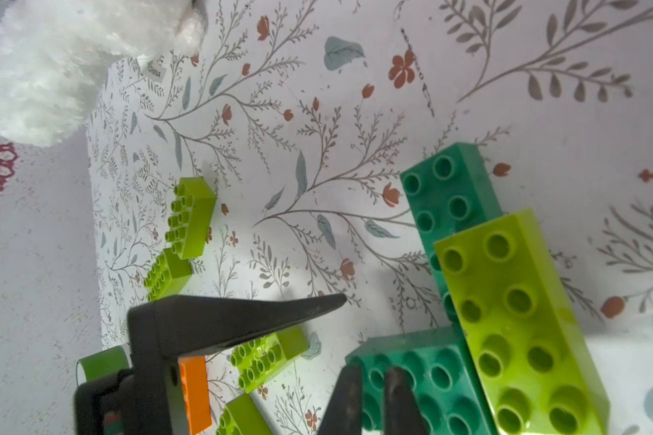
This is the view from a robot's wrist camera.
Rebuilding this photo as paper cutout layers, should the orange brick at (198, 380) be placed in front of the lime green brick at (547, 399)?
no
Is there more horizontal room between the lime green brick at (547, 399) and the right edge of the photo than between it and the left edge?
no
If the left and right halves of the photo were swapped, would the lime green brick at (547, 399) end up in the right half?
no
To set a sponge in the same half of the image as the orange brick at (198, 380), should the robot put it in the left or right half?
left
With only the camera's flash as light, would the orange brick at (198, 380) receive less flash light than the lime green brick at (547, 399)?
yes
